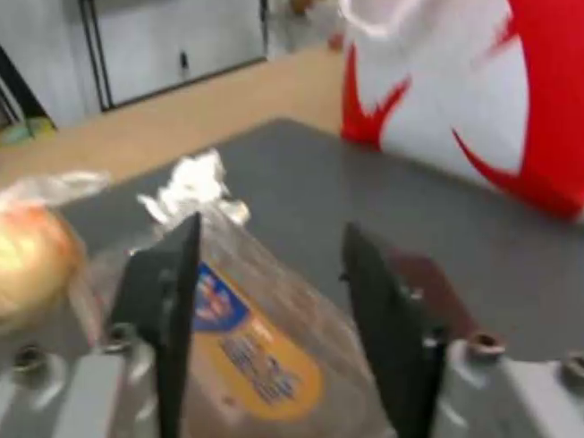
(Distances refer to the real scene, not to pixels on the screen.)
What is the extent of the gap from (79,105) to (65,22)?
15.49 inches

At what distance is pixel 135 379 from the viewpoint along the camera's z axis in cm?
7.4

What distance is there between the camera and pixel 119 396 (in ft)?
0.22

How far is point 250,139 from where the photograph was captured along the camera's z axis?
20.29 inches

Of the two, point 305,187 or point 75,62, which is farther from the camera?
point 75,62

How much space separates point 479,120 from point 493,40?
4.9 centimetres

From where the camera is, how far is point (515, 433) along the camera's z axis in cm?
7.2

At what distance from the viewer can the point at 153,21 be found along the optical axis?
10.118 ft

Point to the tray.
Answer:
[255, 360]

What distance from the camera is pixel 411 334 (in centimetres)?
9.3

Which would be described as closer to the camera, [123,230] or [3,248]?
[3,248]

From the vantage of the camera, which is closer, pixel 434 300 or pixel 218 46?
pixel 434 300

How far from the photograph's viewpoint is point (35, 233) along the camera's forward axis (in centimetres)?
27.5

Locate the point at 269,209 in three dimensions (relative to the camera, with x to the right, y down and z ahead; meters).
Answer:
(-0.020, -0.006, 0.381)

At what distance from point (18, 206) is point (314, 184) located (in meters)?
0.25

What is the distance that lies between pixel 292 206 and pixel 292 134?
15.7 centimetres

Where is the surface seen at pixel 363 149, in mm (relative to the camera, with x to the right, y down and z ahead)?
(73, -54, 473)

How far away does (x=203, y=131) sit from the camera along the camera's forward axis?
0.56 m
